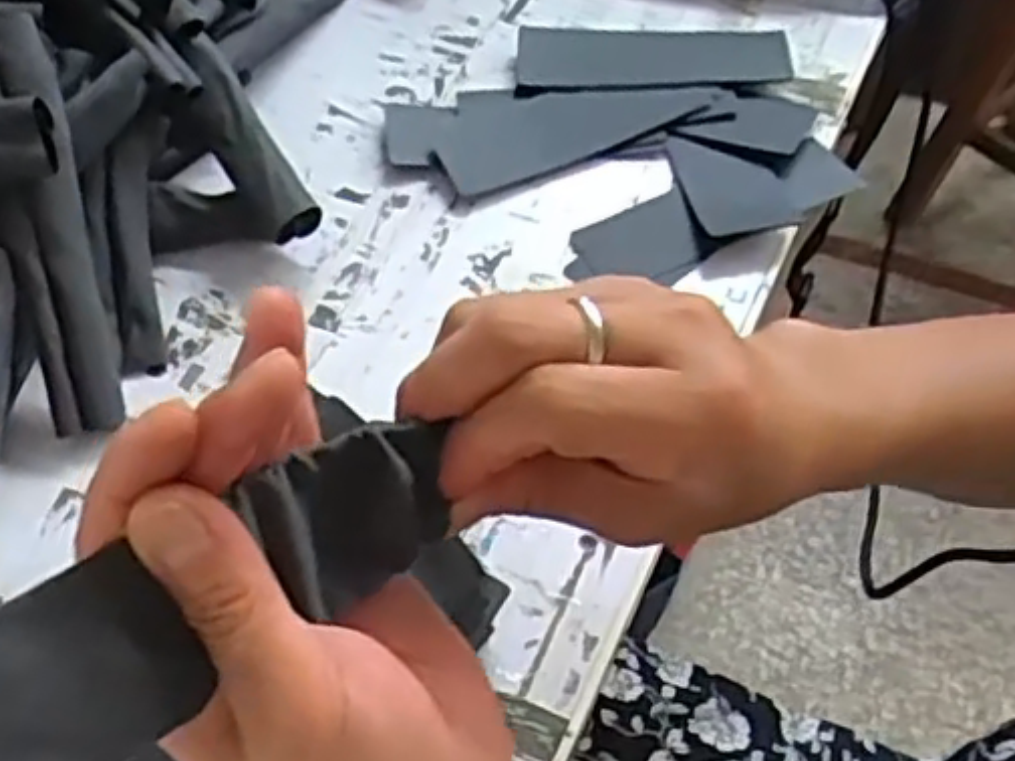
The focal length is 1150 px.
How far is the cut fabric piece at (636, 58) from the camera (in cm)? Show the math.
Edges: (515, 58), (791, 58)
Real span ≈ 15.5 cm
Span in pixels = 791 − 515 = 276 px
Depth = focal length × real span ÷ span in pixels = 1150 × 15.5 ÷ 276 = 64.6 cm
